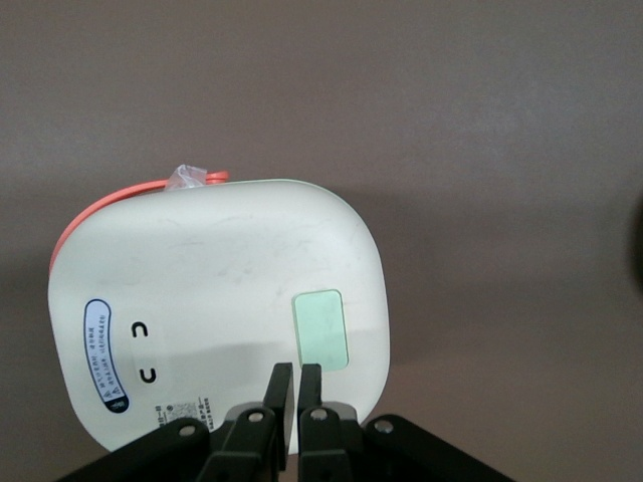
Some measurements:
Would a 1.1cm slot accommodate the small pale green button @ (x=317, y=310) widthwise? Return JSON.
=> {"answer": false}
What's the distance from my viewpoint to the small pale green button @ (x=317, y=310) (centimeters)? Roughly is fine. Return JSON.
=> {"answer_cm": 20}
